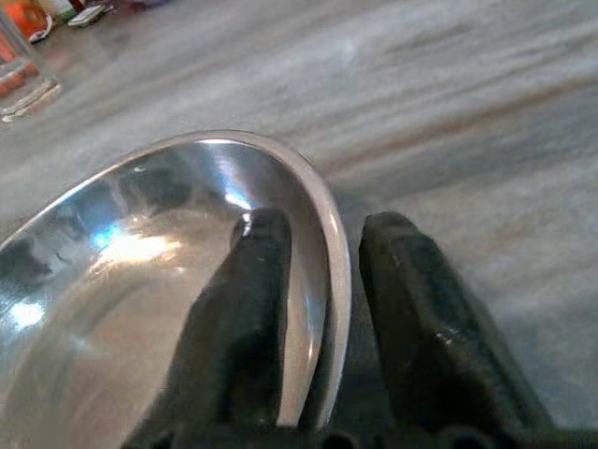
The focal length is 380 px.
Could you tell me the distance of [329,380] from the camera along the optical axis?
7.2cm

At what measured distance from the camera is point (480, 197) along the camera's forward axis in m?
0.117

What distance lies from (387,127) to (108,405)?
0.144 m

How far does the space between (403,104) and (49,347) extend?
0.577 ft

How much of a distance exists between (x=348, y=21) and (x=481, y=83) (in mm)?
118

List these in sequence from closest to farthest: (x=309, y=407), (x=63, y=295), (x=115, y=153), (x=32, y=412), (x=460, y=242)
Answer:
(x=309, y=407) < (x=460, y=242) < (x=32, y=412) < (x=63, y=295) < (x=115, y=153)

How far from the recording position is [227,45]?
282mm

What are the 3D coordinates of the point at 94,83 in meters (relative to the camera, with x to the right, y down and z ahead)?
(-0.177, -0.118, 0.326)

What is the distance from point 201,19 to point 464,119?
11.77 inches

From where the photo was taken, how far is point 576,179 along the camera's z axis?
4.35 inches

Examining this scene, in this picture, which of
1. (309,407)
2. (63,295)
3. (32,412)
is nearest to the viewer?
(309,407)

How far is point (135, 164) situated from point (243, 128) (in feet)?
0.176

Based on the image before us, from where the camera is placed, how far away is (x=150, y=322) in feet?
0.471

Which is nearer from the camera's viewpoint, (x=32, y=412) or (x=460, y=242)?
(x=460, y=242)

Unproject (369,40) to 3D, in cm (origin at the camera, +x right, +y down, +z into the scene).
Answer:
(3.9, -10.0, 21.2)

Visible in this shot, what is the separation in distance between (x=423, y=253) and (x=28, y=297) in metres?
0.168

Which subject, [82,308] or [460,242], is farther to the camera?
[82,308]

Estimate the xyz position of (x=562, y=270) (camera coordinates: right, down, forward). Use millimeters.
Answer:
(66, 13, 94)

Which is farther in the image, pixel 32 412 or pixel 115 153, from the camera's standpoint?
pixel 115 153

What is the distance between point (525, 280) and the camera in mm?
96

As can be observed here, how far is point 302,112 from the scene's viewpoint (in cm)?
18.3

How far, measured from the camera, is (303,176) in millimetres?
123

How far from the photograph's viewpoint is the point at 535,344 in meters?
0.085
